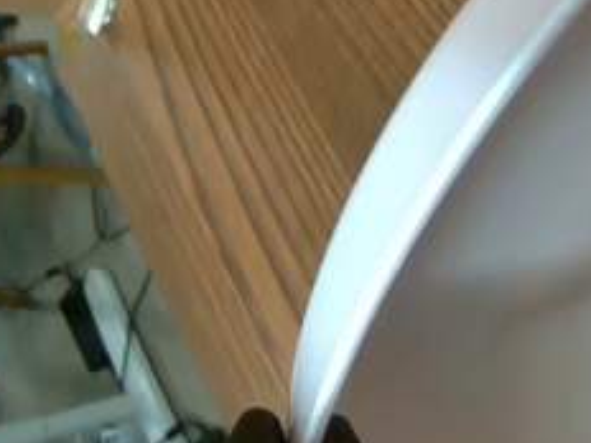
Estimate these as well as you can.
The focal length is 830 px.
Input: How far does the camera sit from the surface at <1, 334>? No need to be exact. Write numbers in words.
Output: Two hundred thirty-four centimetres.
Input: Would you say the surface at <11, 408> is behind the surface at <452, 92>, depth-wise, from the camera's view? Answer yes or no.
Output: Yes.
Input: distance camera the surface at <174, 350>
No need to be exact. Write numbers in words.
Output: One hundred eighty-five centimetres.
